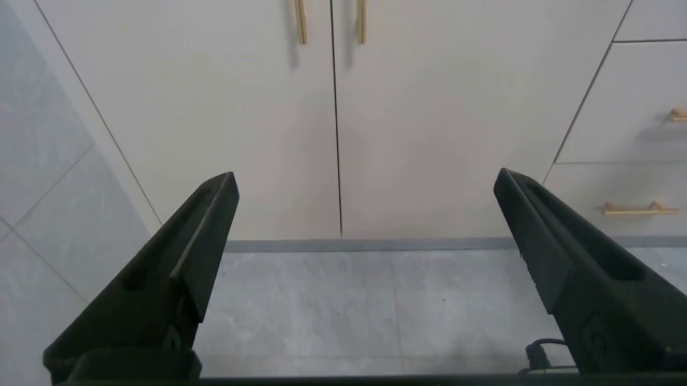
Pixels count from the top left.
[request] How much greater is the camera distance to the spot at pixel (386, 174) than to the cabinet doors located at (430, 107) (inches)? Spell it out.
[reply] four inches
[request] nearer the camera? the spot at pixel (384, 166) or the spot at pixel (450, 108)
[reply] the spot at pixel (450, 108)
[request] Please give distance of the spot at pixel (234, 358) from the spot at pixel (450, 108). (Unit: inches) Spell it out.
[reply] twenty-six inches
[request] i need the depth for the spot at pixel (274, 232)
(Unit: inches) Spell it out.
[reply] thirty inches
